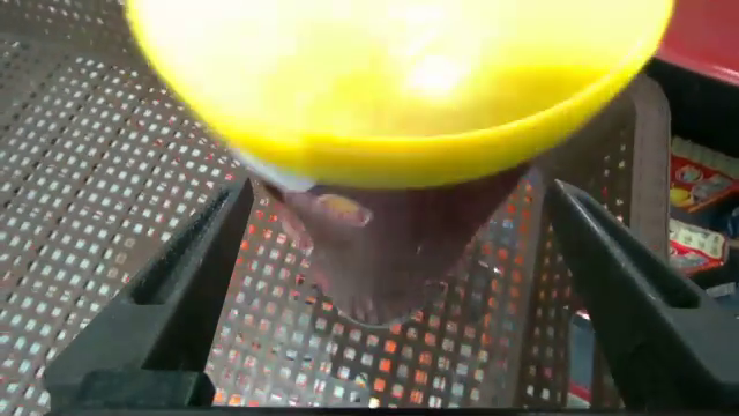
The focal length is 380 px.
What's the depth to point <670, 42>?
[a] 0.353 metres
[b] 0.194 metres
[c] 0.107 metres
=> b
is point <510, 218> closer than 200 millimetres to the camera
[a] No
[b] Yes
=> a
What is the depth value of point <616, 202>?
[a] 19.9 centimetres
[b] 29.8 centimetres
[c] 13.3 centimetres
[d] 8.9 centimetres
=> a
